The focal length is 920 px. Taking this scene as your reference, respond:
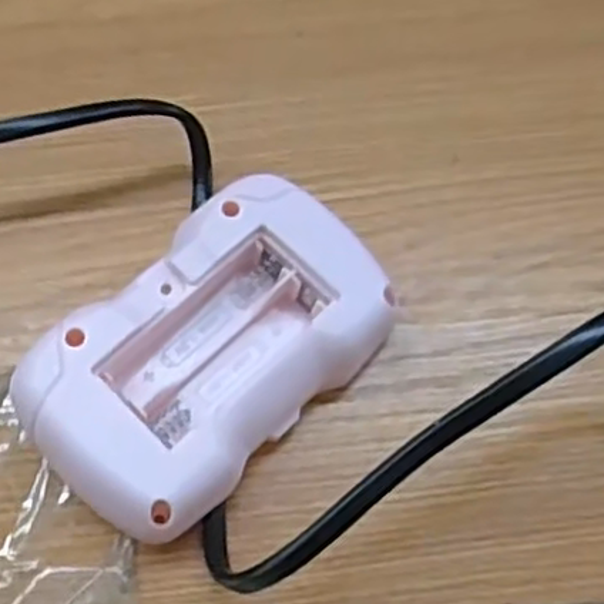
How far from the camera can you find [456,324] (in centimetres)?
23.1

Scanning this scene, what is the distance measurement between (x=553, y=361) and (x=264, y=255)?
0.071 metres

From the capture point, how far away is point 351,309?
0.211 m

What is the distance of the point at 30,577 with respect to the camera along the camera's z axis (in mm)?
198

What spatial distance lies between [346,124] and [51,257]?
87 millimetres

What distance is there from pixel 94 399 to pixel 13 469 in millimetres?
32

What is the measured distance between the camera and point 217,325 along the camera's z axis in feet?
0.717

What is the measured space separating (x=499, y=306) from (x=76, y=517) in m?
0.114

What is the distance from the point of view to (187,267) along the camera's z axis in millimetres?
210

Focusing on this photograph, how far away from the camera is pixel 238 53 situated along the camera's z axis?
26.0 cm

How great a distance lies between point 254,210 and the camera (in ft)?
0.714

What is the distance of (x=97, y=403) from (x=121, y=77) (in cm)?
10.4

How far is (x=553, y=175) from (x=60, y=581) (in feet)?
0.524

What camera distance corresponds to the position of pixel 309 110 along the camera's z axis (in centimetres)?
25.4

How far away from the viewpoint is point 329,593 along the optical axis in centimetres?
20.3

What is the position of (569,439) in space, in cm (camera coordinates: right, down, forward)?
(6.1, 3.2, 22.3)

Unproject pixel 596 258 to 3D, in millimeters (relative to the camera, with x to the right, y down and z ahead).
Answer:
(72, -11, 241)

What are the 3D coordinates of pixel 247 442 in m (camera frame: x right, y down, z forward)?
(-0.012, 0.031, 0.202)
